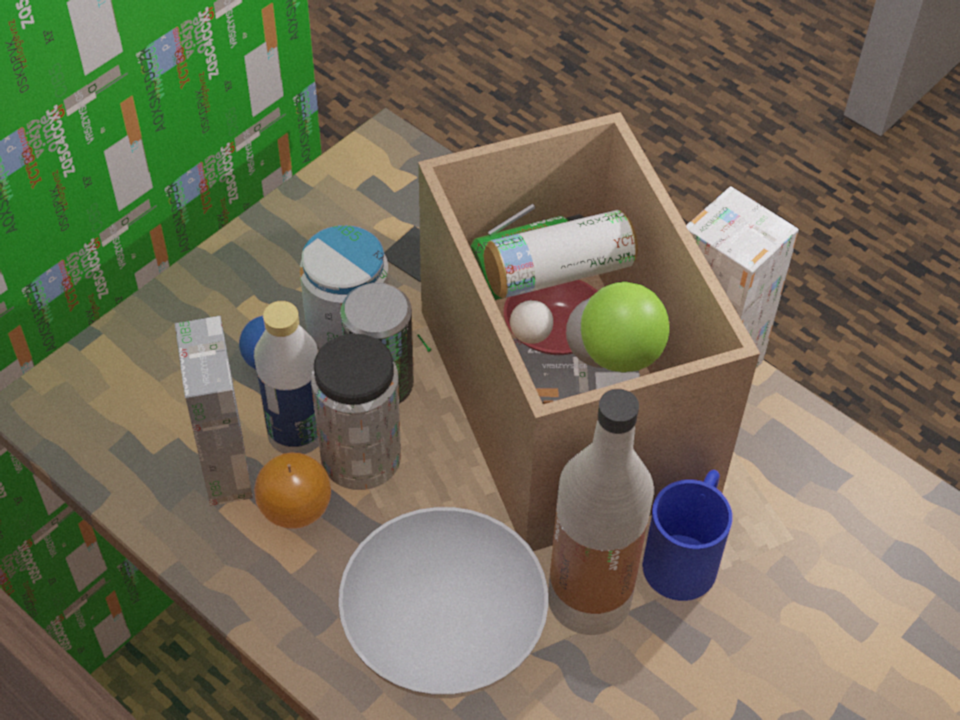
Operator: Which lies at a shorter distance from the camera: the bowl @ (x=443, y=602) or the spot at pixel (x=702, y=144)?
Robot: bowl @ (x=443, y=602)
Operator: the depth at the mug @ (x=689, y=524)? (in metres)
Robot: 1.42
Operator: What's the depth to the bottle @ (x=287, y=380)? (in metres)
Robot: 1.39
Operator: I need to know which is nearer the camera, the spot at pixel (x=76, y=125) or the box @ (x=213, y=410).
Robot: box @ (x=213, y=410)
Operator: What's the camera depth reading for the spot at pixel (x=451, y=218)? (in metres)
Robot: 1.38
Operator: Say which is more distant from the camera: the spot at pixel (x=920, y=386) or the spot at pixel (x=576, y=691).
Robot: spot at pixel (x=920, y=386)
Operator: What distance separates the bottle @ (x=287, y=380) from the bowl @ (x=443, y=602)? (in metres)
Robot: 0.24
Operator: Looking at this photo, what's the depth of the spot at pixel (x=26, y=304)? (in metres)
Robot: 1.70
